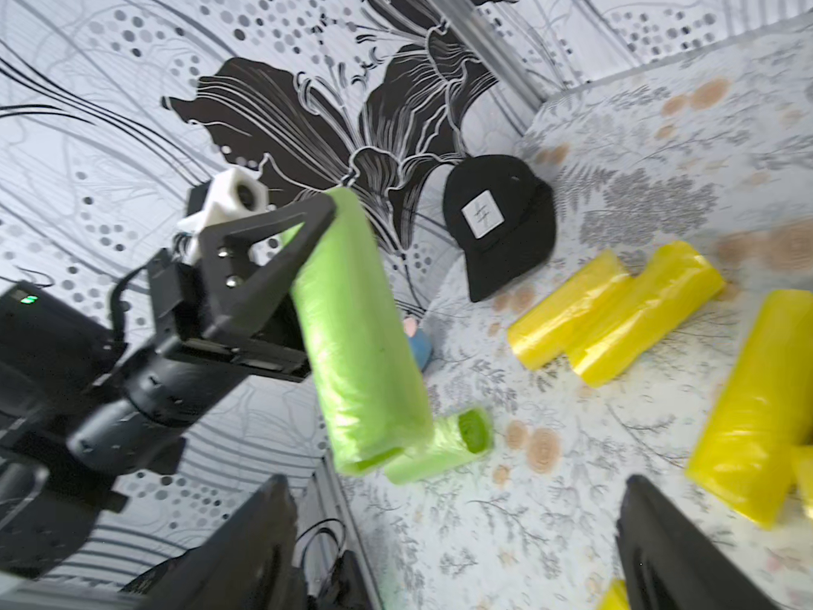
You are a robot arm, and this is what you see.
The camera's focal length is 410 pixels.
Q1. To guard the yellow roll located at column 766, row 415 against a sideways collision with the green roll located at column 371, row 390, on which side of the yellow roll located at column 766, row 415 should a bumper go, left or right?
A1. Left

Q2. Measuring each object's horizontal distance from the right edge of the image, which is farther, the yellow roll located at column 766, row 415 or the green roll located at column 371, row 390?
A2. The green roll

